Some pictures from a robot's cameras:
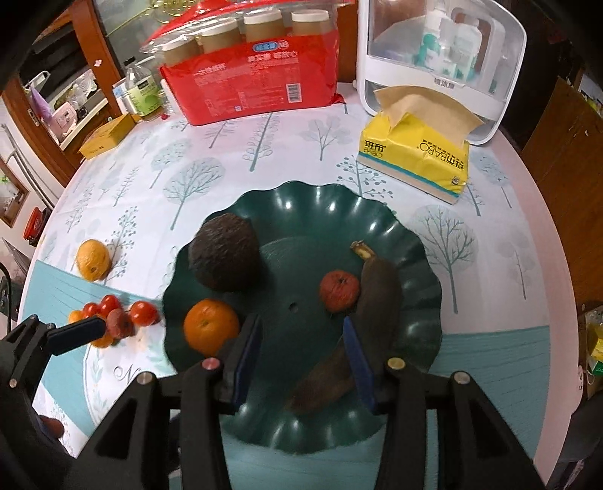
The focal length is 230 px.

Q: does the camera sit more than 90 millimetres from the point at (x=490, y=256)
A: Yes
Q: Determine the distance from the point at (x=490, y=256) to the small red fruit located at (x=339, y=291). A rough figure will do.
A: 190 millimetres
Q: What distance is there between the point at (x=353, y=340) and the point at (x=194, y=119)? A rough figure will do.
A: 426 millimetres
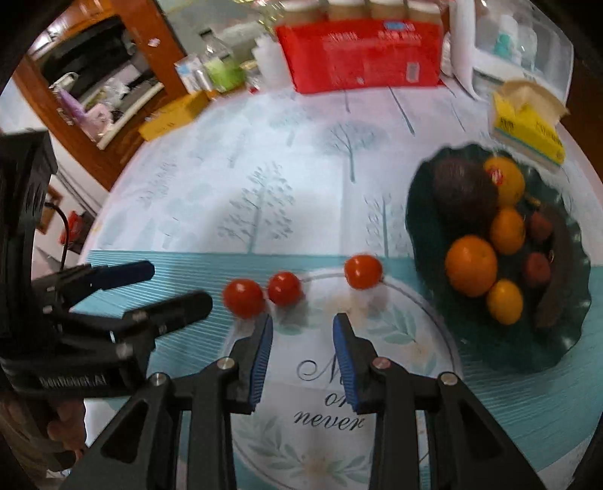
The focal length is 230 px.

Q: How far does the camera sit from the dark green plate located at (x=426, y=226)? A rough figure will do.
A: 163 millimetres
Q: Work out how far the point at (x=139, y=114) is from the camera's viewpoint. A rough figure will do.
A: 952 millimetres
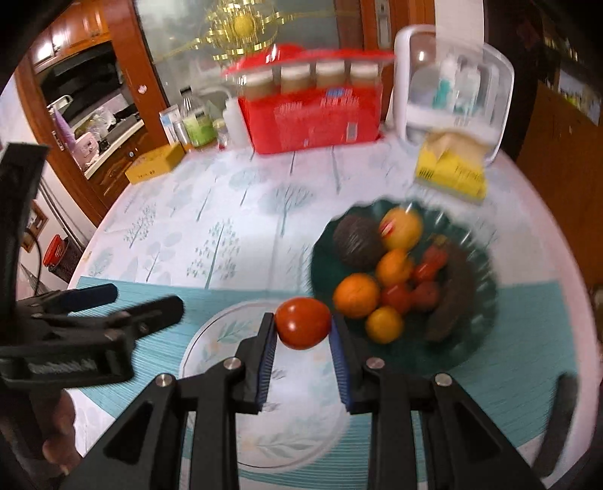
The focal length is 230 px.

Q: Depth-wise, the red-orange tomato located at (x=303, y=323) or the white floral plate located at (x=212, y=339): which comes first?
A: The red-orange tomato
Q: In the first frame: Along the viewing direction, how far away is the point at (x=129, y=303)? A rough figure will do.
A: 204 millimetres
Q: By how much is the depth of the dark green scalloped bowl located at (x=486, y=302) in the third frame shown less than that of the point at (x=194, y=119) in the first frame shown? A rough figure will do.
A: 128 millimetres
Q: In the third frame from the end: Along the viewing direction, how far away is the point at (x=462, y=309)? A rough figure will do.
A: 177 millimetres
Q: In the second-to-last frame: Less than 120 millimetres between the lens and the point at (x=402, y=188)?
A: No
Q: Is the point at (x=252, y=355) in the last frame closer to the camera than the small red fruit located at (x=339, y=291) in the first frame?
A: Yes
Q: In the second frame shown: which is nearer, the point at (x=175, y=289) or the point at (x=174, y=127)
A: The point at (x=175, y=289)
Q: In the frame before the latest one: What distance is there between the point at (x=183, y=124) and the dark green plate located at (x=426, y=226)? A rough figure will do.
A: 529 millimetres
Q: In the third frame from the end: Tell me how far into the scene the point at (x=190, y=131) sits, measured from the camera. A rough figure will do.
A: 340 millimetres
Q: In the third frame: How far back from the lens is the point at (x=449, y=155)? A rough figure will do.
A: 292 millimetres
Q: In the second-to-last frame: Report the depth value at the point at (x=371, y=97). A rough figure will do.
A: 294 millimetres
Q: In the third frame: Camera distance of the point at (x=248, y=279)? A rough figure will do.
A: 287 millimetres
